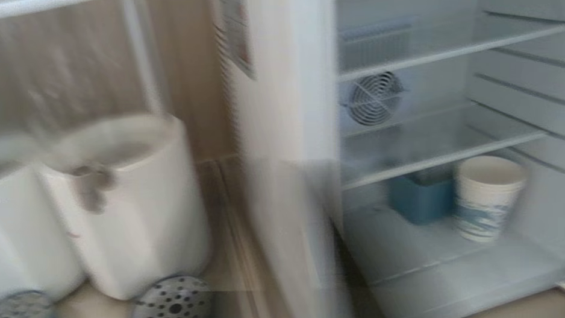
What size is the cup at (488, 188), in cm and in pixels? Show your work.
Physical span ~ 11.6 cm
Endpoints: (475, 241), (496, 157)
Span in the image = sqrt((496 - 475)**2 + (241 - 157)**2) = 87 px
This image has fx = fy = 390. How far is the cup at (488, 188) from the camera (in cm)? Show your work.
Distance from the camera = focal length * physical span / span in the image = 390 * 11.6 / 87 = 52.0 cm
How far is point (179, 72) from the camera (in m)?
0.797
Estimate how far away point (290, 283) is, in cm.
48.6
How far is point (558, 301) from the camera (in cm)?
50.9
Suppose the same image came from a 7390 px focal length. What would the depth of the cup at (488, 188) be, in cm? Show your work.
Distance from the camera = focal length * physical span / span in the image = 7390 * 11.6 / 87 = 985.3 cm
